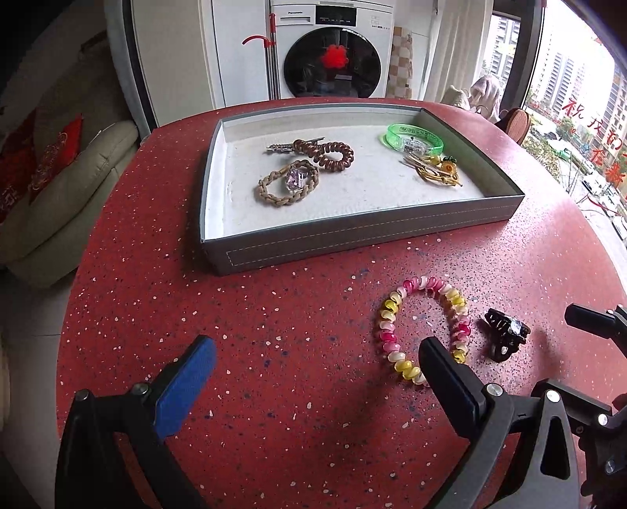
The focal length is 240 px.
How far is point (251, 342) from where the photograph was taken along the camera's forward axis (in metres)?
0.134

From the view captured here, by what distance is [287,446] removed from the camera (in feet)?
0.332

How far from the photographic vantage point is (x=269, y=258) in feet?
0.505

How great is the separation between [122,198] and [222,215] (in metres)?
0.172

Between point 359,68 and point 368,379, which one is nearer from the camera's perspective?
point 368,379

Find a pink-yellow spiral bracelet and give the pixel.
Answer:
(423,325)

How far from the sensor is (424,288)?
0.152 meters

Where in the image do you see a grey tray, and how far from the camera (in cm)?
(353, 235), 15.7 cm

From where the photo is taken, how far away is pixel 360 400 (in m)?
0.116

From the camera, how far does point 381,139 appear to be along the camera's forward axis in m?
0.264

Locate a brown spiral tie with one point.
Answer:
(329, 153)

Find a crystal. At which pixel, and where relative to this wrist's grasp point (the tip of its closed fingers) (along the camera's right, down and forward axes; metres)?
[288, 184], offset (-0.023, -0.106, 0.068)

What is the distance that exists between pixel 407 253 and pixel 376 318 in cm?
5.9

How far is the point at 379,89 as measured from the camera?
1.023 m

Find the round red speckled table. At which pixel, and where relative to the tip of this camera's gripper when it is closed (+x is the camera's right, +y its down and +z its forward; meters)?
(274, 313), offset (-0.025, -0.007, 0.014)

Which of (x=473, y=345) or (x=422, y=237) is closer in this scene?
(x=473, y=345)

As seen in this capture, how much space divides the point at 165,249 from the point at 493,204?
287mm

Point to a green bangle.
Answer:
(411, 134)

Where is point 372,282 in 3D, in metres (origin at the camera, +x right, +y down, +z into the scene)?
(0.037, 0.010, 0.157)

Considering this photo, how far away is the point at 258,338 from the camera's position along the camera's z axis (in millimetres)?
136

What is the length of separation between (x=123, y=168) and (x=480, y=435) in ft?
3.403

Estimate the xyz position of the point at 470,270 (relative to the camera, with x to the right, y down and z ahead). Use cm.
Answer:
(12.1, 0.2, 16.2)
